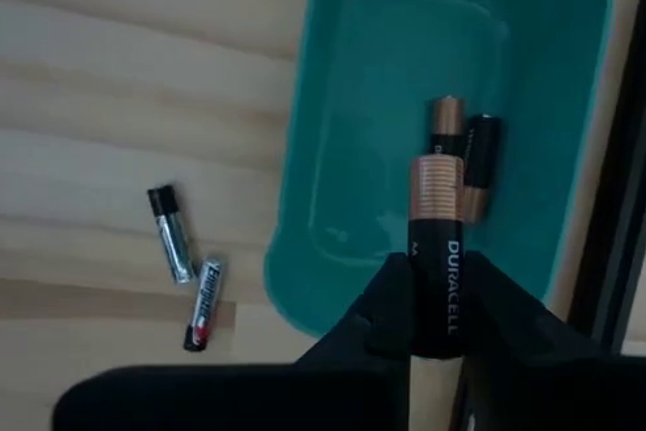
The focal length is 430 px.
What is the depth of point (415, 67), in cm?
19.6
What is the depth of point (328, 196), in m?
0.20
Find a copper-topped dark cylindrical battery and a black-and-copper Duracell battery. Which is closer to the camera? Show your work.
Copper-topped dark cylindrical battery: at (447, 111), depth ≈ 19.0 cm
Black-and-copper Duracell battery: at (435, 222), depth ≈ 10.1 cm
Comparison: 10.1 < 19.0
Closer: black-and-copper Duracell battery
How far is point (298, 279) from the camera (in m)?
0.17
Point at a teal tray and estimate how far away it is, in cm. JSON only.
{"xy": [477, 29], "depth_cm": 19.6}
